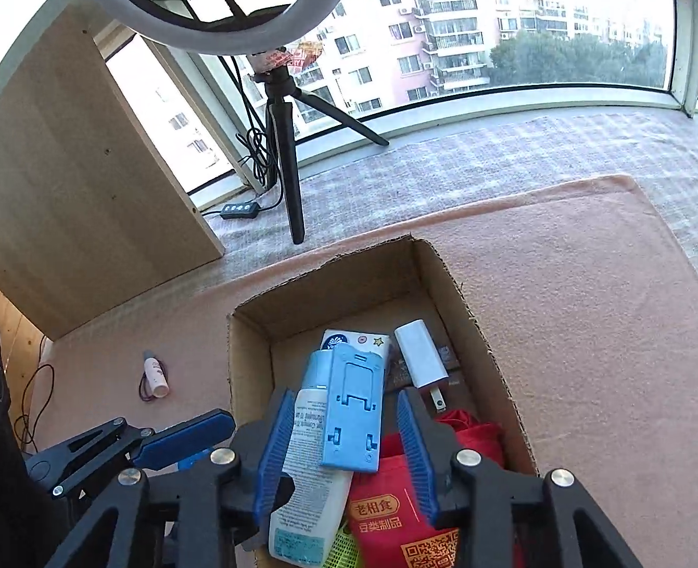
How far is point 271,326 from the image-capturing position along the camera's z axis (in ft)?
0.897

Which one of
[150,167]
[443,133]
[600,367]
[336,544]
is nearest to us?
[336,544]

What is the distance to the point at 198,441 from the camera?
0.138 m

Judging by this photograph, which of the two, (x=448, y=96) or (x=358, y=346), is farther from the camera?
(x=448, y=96)

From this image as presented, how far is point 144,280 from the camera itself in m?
0.409

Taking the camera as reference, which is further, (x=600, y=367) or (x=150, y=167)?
(x=150, y=167)

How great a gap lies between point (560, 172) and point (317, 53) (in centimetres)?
30.1

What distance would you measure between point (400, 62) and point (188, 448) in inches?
19.42

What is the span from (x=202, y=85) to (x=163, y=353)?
33.2 cm

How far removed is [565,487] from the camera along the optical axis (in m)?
0.055

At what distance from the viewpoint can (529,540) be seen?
0.174 ft

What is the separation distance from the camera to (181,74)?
27.9 centimetres

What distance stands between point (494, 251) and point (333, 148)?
0.908 ft

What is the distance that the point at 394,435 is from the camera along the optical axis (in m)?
0.181

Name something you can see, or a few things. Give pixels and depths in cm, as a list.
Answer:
- cardboard box (332, 296): 26.3 cm
- blue phone stand (351, 411): 17.6 cm
- pink mat (603, 344): 19.7 cm
- white bottle (305, 479): 15.6 cm
- red bag (410, 521): 13.1 cm
- white charger (421, 361): 19.9 cm

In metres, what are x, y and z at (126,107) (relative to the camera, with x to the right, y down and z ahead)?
(-0.237, -0.199, 0.247)

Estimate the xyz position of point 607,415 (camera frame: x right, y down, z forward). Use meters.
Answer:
(0.197, 0.092, 0.168)

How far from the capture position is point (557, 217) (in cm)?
27.3
